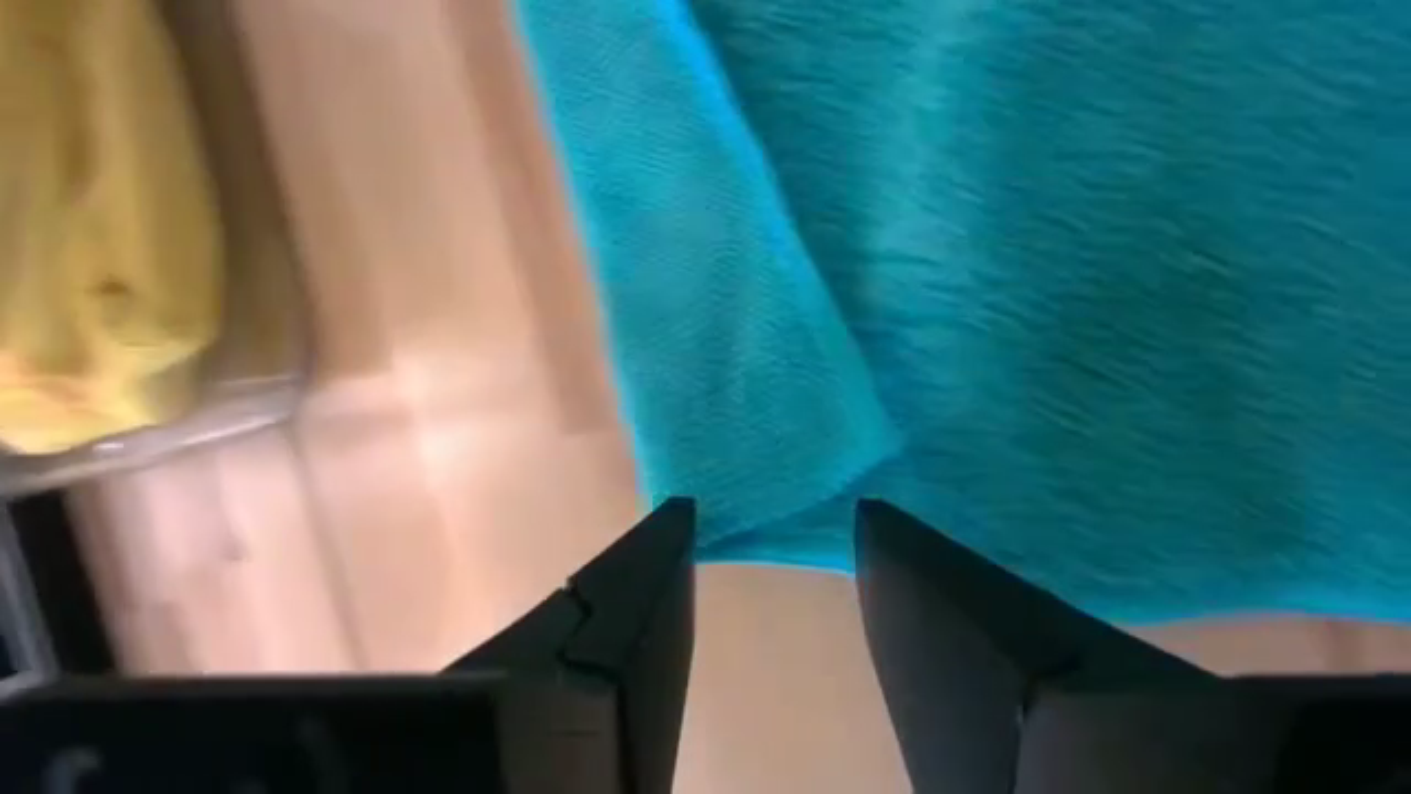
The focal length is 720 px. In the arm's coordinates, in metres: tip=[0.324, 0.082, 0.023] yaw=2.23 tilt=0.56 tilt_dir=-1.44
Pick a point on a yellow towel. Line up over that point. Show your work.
Yellow towel: at (111, 228)
Spot straight below the gripper: (804, 513)
Error right in the picture ≈ -0.139 m
Error up in the picture ≈ 0.054 m
Picture right, in the arm's axes = (cos(yaw), sin(yaw)) = (cos(2.23), sin(2.23)) = (-0.612, 0.790)
Picture up, in the arm's axes = (-sin(yaw), cos(yaw)) = (-0.790, -0.612)
Move = error right × picture right + error up × picture up = -0.139 × (-0.612, 0.790) + 0.054 × (-0.790, -0.612) = (0.042, -0.143) m
Target = tip + move = (0.324, 0.082) + (0.042, -0.143) = (0.366, -0.061) m
Distance to move = √(0.042² + (-0.143)²) = 0.149 m
Already lined up (within 0.02 m)? 0.149 ≥ 0.02, so no
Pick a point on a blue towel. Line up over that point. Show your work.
Blue towel: at (997, 232)
Spot straight below the gripper: (804, 513)
Error right in the picture ≈ 0.029 m
Error up in the picture ≈ 0.044 m
Picture right, in the arm's axes = (cos(yaw), sin(yaw)) = (cos(2.23), sin(2.23)) = (-0.612, 0.790)
Picture up, in the arm's axes = (-sin(yaw), cos(yaw)) = (-0.790, -0.612)
Move = error right × picture right + error up × picture up = 0.029 × (-0.612, 0.790) + 0.044 × (-0.790, -0.612) = (-0.053, -0.004) m
Target = tip + move = (0.324, 0.082) + (-0.053, -0.004) = (0.271, 0.078) m
Distance to move = √((-0.053)² + (-0.004)²) = 0.053 m
Already lined up (within 0.02 m)? 0.053 ≥ 0.02, so no
